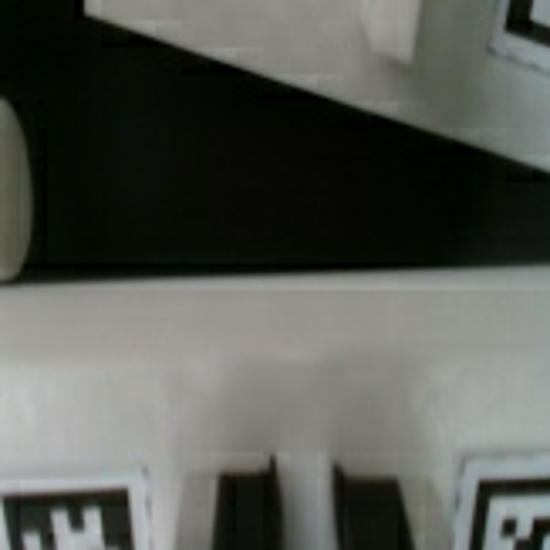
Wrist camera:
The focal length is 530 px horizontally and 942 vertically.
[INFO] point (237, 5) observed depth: 11 centimetres
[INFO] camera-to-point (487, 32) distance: 11 centimetres
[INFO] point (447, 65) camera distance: 12 centimetres
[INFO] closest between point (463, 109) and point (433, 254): point (463, 109)
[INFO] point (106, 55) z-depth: 13 centimetres
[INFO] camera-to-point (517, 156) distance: 12 centimetres
